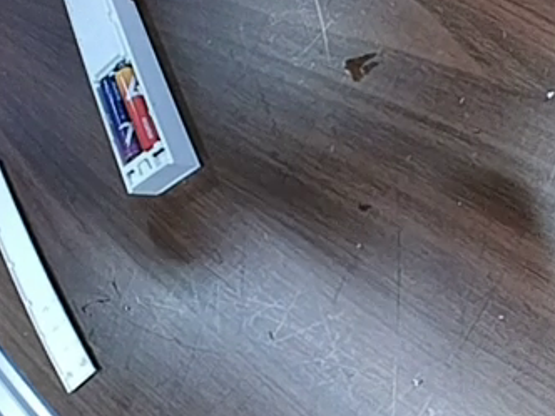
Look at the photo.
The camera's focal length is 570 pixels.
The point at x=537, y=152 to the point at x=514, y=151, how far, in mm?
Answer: 9 mm
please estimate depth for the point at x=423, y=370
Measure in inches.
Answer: 8.2 in
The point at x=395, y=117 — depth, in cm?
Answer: 21.5 cm
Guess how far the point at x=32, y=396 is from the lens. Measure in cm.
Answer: 31.6 cm
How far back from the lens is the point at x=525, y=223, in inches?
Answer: 7.5 in
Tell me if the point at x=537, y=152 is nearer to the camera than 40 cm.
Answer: yes
